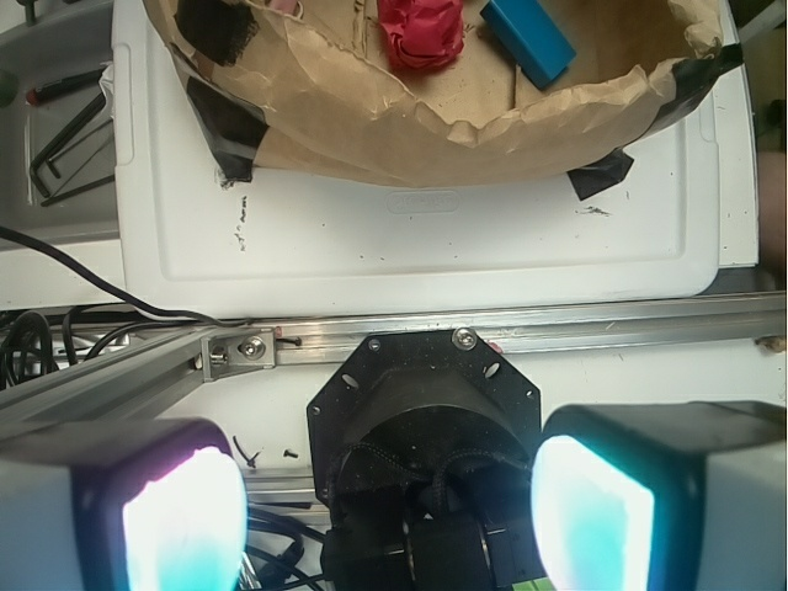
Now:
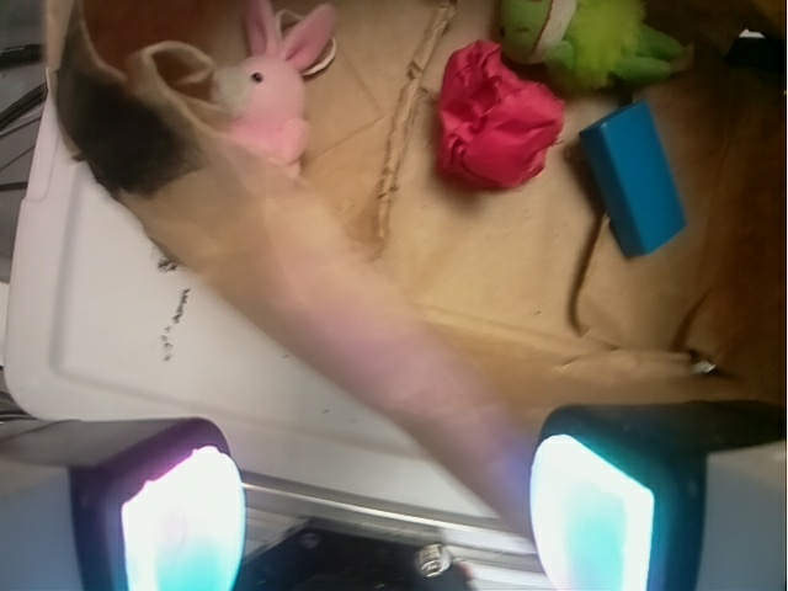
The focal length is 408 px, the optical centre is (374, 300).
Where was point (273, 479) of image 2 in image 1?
[337, 312]
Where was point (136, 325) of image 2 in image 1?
[216, 231]
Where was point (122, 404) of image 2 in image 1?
[220, 287]
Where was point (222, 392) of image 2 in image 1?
[286, 260]
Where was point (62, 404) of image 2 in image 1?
[177, 299]
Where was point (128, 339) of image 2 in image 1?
[213, 241]
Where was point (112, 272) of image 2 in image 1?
[190, 199]
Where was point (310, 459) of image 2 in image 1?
[360, 292]
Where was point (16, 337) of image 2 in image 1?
[133, 263]
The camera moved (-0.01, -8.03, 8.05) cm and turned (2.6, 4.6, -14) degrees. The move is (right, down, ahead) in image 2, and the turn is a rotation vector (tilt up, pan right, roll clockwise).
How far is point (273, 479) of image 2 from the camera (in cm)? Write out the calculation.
Match in image 1: (337, 312)
Lens distortion: small
With the camera's turn undone = (337, 312) rotated by (-2.6, -4.6, 14) degrees = (300, 317)
Parallax in y = 317 - 479 = -162 px
Pixels from centre = 317 - 300 = 17 px
Depth = (focal length · move down - pixels from centre · move ahead) / parallax = (408 · (-8.03) - 17 · 8.05) / (-162) = (-3276.24 - 136.85) / (-162) = -3413.09 / (-162) = 21.1 cm
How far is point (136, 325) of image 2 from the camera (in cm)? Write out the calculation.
Match in image 1: (216, 231)
Lens distortion: small
With the camera's turn undone = (216, 231) rotated by (-2.6, -4.6, 14) degrees = (199, 207)
Parallax in y = 207 - 325 = -118 px
Pixels from centre = 207 - 300 = -93 px
Depth = (focal length · move down - pixels from centre · move ahead) / parallax = (408 · (-8.03) - (-93) · 8.05) / (-118) = (-3276.24 - (-748.65)) / (-118) = -2527.59 / (-118) = 21.4 cm
